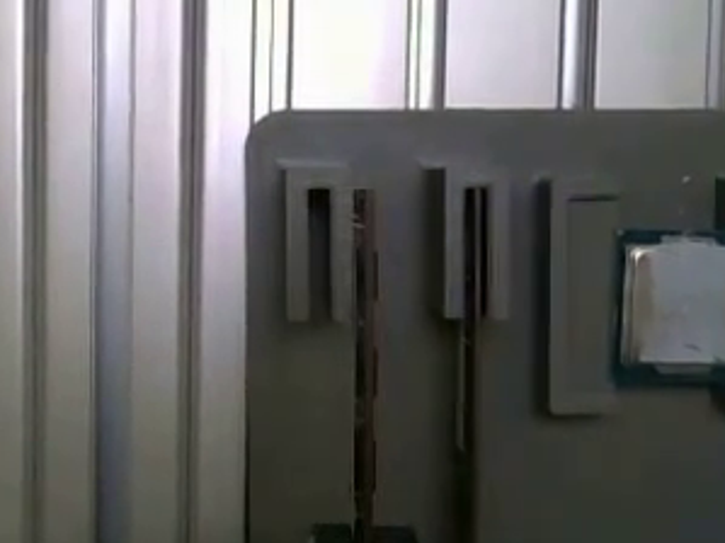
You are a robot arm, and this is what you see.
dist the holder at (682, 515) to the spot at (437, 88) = 12.6 cm
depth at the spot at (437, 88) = 24.4 cm
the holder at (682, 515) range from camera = 25.2 cm
